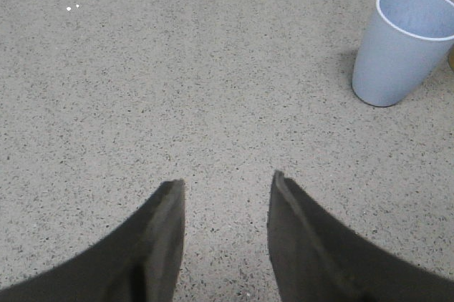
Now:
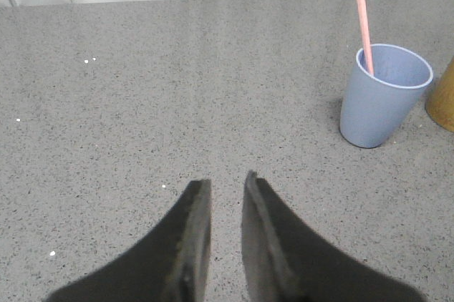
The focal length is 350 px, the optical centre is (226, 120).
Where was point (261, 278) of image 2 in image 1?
on the gripper
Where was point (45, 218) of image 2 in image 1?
[26, 187]
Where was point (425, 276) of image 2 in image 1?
[440, 248]
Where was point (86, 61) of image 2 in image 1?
[68, 9]
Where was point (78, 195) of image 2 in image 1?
[62, 160]
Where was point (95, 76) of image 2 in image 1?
[79, 25]
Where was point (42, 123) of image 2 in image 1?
[21, 80]
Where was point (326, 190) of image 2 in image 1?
[334, 154]
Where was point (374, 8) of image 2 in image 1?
out of view
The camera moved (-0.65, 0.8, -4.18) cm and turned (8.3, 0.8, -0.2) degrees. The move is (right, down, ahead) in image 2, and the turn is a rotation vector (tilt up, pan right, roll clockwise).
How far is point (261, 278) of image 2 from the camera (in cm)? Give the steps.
Match in image 1: it moves with the camera, so can't triangulate
Estimated depth ≈ 8.6 cm
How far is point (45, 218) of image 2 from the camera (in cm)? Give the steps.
Match in image 1: (26, 187)
Lens distortion: small
Corrected for the turn = (26, 187) rotated by (-8.3, -0.8, 0.2) degrees = (11, 242)
Shift in x = 11 - 45 = -34 px
Pixels from centre = 11 - 226 = -215 px
Depth = (focal length * move right - pixels from centre * move ahead) / shift = (350 * (-0.65) - (-215) * (-4.18)) / (-34) = (-227.5 - 898.7) / (-34) = -1126.2 / (-34) = 33.1 cm
